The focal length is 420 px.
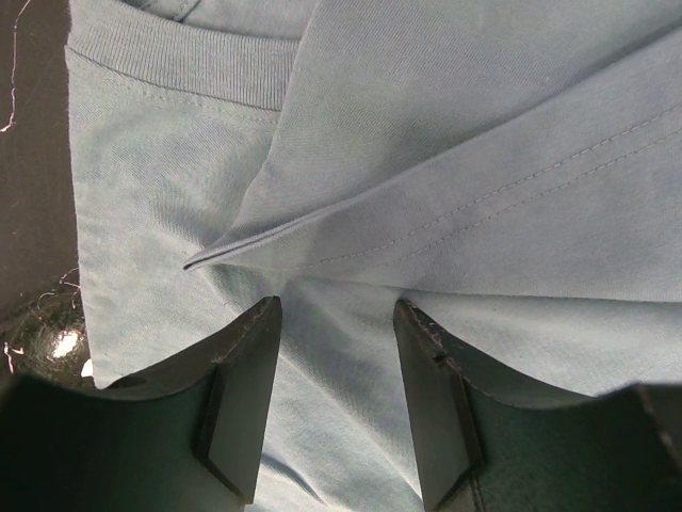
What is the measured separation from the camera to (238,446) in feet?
0.314

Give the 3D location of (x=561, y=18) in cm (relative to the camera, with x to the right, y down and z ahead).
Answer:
(6.1, -6.7, 11.4)

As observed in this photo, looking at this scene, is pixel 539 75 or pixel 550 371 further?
pixel 550 371

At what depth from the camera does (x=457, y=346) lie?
0.102m

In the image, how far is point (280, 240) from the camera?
14.2cm

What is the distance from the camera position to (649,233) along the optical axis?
0.123 m

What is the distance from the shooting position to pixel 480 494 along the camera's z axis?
7.0 centimetres

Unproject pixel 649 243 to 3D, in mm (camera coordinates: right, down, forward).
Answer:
(92, -5, 124)

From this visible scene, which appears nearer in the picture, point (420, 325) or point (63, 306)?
point (420, 325)

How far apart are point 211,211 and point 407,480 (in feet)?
0.444

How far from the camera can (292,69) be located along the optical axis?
0.429 feet

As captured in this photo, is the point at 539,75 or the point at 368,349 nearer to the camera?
the point at 539,75

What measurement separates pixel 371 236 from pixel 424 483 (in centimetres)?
7.4

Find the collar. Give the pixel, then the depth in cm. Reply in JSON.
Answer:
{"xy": [182, 63], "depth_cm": 13.8}

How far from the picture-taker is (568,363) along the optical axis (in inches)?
5.71

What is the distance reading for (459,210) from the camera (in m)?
0.134

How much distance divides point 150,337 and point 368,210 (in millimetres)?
112

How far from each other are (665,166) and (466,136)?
0.057 meters
